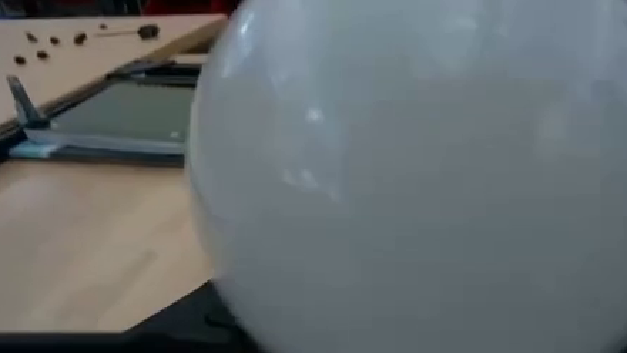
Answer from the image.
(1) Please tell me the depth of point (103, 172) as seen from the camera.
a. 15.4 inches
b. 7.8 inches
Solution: a
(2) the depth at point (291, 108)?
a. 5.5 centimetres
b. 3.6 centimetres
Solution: a
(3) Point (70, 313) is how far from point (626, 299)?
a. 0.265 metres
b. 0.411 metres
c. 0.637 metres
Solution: a
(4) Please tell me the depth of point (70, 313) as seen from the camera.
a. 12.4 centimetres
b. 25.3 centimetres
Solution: b
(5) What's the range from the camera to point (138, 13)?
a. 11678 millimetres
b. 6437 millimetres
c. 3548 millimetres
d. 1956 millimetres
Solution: c
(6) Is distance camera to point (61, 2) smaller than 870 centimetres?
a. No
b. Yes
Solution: b
